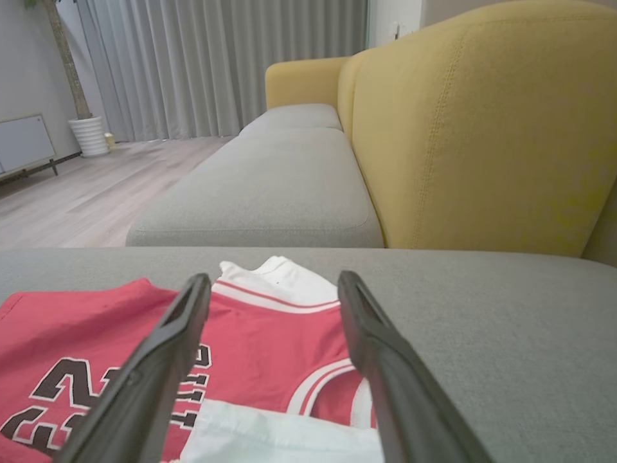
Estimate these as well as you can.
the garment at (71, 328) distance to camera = 27.1 cm.
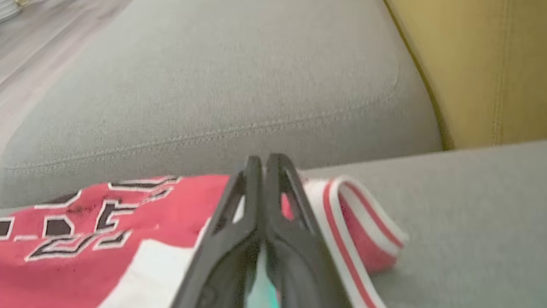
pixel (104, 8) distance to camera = 252.0 cm.
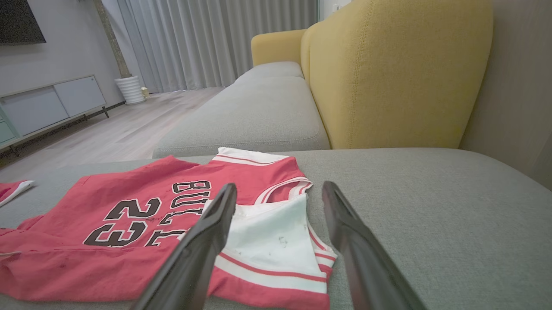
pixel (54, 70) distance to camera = 221.3 cm.
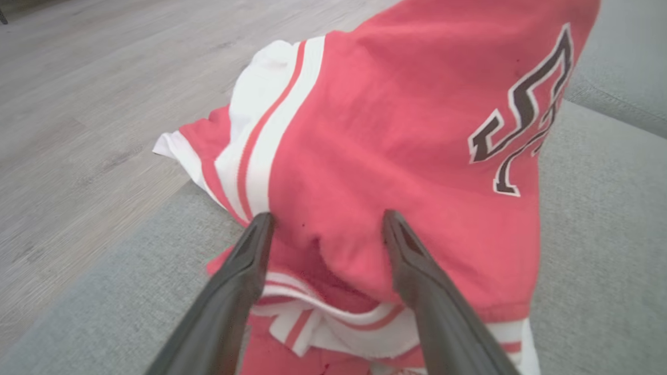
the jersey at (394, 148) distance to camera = 11.8 cm.
